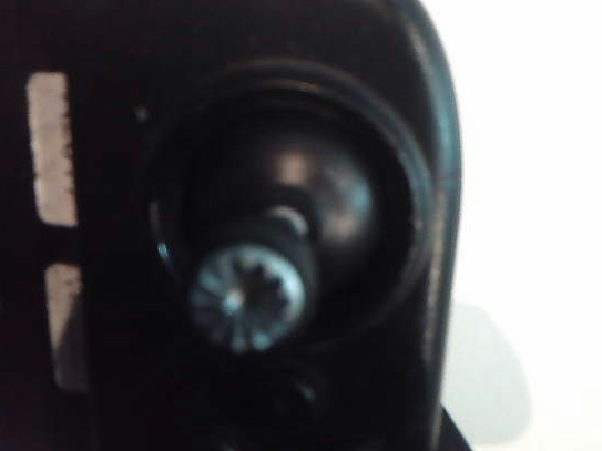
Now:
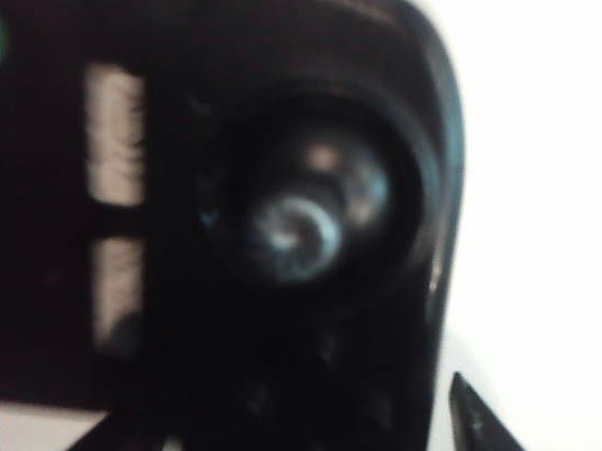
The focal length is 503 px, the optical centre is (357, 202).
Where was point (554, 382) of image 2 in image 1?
[565, 363]
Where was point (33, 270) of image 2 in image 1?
out of view
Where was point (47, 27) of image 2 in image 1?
out of view
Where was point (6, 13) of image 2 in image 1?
out of view
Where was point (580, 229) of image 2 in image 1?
[587, 187]
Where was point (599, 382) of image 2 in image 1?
out of view
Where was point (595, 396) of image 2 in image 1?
out of view
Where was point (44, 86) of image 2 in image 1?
out of view
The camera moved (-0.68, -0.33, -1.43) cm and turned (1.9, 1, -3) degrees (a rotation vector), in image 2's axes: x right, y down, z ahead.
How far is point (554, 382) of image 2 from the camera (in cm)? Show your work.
Match in image 1: (565, 363)
Lens distortion: small
With the camera's turn undone = (565, 363) rotated by (-1.9, -1, 3) degrees = (548, 391)
Disparity in y = 391 - 382 = 9 px, too small to triangulate
Depth ~ 11.9 cm
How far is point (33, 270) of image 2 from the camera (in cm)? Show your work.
Match in image 1: out of view, so can't triangulate
Depth ~ 10.2 cm
